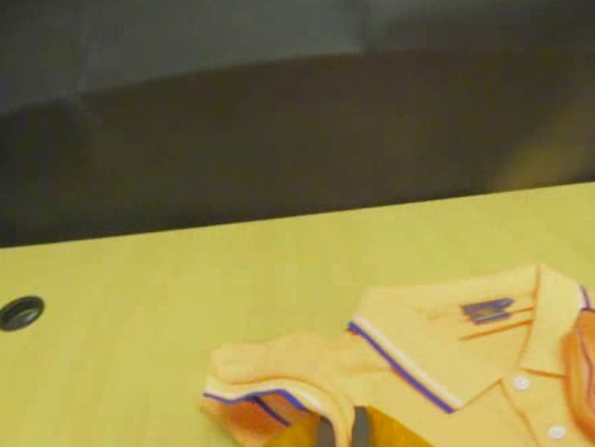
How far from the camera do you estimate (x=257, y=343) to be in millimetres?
297

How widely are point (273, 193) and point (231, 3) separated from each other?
251 millimetres

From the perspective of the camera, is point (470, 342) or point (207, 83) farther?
point (207, 83)

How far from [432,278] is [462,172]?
0.628 feet

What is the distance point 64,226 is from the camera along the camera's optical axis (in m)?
0.528

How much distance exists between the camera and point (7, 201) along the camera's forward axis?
0.506 m

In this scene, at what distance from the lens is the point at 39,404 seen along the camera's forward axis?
271 mm

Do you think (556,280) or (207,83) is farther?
(207,83)

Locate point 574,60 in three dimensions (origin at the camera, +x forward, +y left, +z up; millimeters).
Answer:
(415, -334, 230)

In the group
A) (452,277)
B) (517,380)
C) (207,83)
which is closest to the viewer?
(517,380)

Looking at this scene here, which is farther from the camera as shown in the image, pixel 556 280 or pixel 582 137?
pixel 582 137

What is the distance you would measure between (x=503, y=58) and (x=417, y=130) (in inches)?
5.57

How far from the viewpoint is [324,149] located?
477mm

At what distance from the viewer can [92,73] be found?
43.0cm

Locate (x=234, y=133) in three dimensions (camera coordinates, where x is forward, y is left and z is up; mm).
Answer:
(467, 72, 113)

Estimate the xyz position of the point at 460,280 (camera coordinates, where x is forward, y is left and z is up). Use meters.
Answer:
(0.344, -0.138, -0.055)

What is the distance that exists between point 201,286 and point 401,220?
9.05 inches

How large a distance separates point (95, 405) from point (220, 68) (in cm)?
38.3

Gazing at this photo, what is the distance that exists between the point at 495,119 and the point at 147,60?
1.330ft

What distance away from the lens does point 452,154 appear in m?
0.478

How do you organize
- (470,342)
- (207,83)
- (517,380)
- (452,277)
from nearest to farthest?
(517,380)
(470,342)
(452,277)
(207,83)

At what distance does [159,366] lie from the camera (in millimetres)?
307

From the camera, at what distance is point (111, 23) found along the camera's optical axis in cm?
40.5
